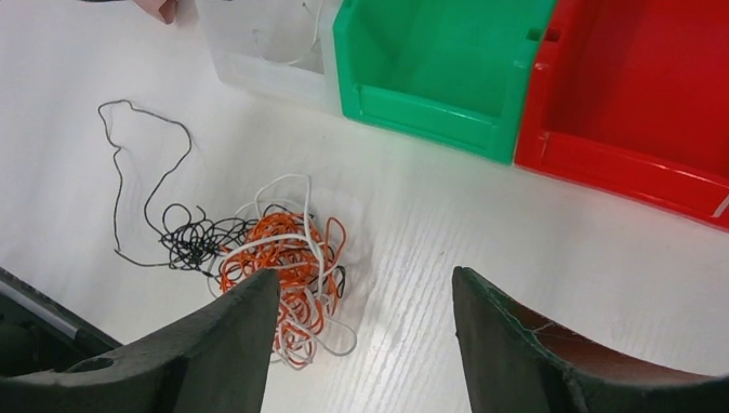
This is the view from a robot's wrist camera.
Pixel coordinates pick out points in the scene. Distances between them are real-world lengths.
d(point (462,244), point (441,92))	4.3 inches
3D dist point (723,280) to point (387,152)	8.6 inches
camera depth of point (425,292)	12.4 inches
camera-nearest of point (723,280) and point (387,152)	point (723,280)
